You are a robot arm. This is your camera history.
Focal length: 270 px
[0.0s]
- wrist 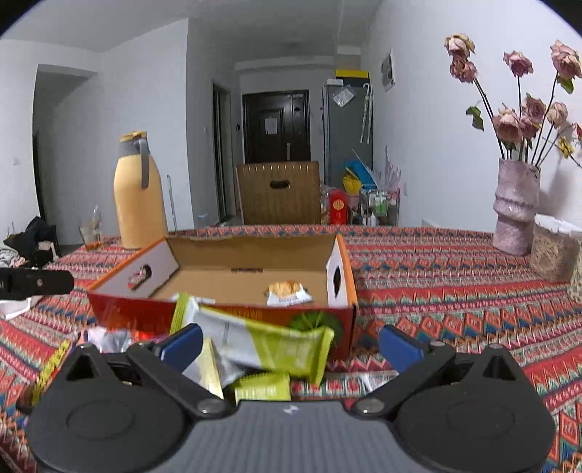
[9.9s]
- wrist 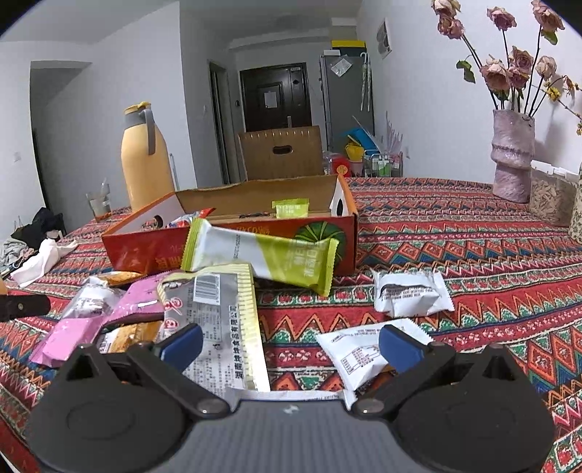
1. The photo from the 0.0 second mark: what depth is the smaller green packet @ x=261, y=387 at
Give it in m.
approximately 0.21 metres
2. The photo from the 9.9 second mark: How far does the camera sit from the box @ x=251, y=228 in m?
approximately 0.27 metres
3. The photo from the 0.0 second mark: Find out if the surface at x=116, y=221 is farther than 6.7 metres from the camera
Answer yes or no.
no
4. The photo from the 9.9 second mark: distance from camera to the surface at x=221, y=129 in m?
approximately 3.42 metres
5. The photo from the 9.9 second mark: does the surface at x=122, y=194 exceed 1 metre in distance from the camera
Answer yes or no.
yes
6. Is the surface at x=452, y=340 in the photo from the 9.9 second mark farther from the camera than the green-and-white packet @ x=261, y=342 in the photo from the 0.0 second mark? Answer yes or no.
no
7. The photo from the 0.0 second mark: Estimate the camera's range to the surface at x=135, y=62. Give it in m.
approximately 2.07 metres
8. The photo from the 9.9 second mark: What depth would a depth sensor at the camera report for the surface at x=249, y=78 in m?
approximately 3.96 metres
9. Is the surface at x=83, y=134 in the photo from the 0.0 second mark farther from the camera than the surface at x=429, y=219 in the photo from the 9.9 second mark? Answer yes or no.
yes
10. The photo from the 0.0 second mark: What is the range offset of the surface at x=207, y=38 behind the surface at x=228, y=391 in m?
approximately 2.25 metres
